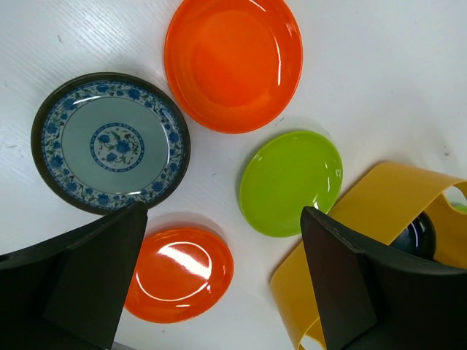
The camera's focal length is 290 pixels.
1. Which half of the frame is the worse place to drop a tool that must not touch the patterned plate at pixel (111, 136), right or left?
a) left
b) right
a) left
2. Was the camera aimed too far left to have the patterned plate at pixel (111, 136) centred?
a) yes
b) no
b) no
